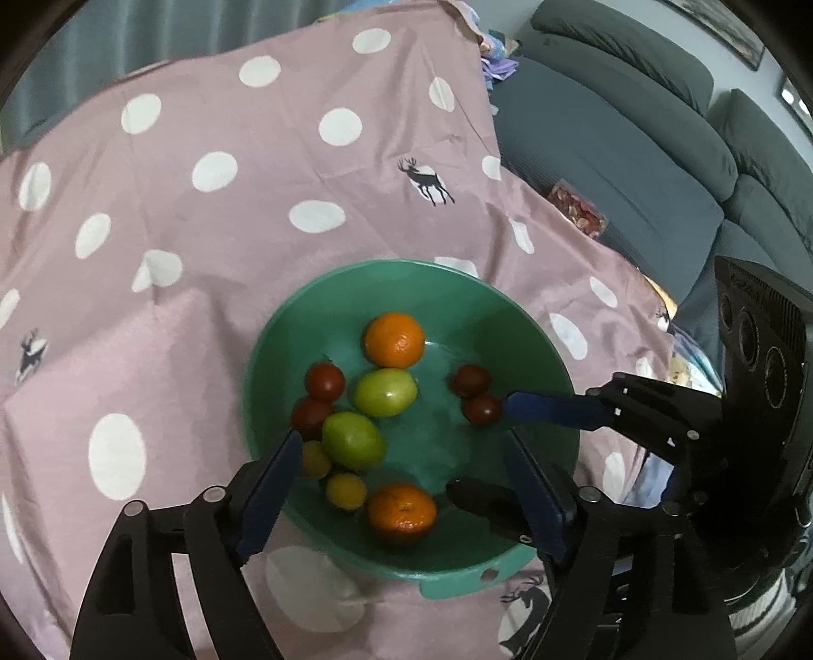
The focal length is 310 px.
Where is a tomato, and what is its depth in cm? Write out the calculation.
Pixel: (483, 409)
Edges: (477, 395), (488, 425)
Size in the image = √((488 - 477)² + (425 - 395)²) = 32 px
Actual size ≈ 2.5 cm
Distance from the camera = focal length · actual size / size in the image = 310 · 2.5 / 32 = 24.2 cm
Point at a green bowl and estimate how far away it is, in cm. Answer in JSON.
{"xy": [285, 330], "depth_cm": 18.6}
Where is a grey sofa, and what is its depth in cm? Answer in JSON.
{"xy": [635, 153], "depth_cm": 44.7}
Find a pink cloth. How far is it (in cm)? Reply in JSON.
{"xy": [204, 229], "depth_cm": 29.3}
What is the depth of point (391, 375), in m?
0.22
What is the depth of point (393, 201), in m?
0.40
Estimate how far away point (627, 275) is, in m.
0.47
